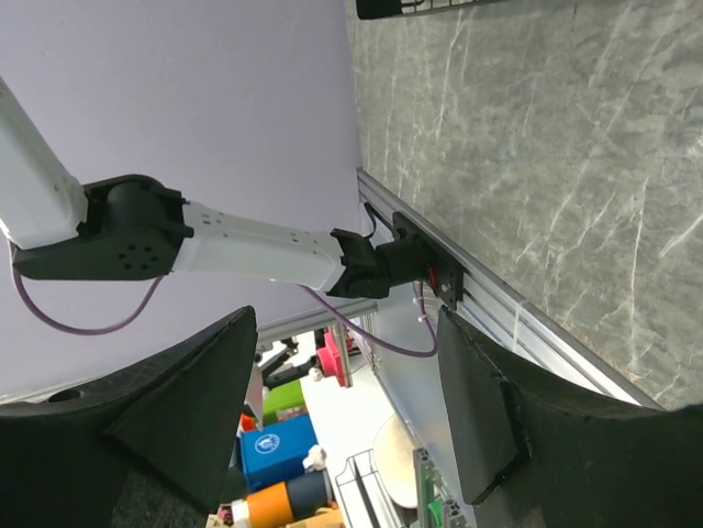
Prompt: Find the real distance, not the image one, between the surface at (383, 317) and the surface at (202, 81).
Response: 57.3 cm.

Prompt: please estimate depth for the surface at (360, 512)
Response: 212.8 cm.

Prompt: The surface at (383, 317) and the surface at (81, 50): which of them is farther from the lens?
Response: The surface at (383, 317).

